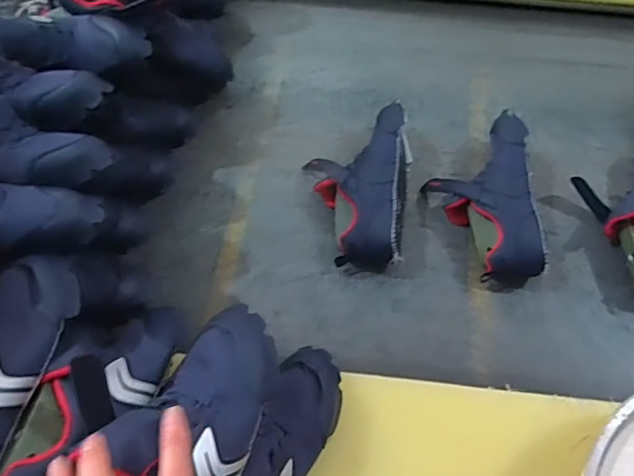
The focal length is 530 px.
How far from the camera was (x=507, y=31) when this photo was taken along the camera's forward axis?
1020 mm

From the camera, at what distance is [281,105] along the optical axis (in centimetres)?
92.6

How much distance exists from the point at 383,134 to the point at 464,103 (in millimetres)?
244

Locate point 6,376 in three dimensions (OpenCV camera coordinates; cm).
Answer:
(-26.1, 11.7, 46.6)

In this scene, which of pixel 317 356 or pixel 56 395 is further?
pixel 317 356

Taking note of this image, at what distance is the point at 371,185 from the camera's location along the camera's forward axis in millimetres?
753

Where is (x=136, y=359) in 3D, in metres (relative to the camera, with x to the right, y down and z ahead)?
(-0.182, 0.122, 0.548)

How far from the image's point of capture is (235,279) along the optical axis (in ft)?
2.480

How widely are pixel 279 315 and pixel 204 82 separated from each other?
37.1cm

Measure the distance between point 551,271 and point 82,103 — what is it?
65.5 cm

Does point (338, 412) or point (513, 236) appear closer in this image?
point (338, 412)

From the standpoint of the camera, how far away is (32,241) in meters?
0.548

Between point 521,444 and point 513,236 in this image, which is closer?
point 521,444

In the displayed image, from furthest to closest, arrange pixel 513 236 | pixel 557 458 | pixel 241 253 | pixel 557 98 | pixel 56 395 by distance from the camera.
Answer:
pixel 557 98 → pixel 241 253 → pixel 513 236 → pixel 557 458 → pixel 56 395

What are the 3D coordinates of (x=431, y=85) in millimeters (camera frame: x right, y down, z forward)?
(207, -276, 947)

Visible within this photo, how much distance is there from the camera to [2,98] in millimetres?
615

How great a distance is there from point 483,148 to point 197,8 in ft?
1.741

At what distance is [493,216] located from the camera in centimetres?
72.5

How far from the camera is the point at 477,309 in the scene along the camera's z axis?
2.353ft

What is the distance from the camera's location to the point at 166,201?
80.8cm

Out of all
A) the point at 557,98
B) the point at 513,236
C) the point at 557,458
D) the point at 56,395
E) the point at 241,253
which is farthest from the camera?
the point at 557,98

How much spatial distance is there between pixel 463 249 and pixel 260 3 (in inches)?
24.94

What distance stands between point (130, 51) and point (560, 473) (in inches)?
28.79
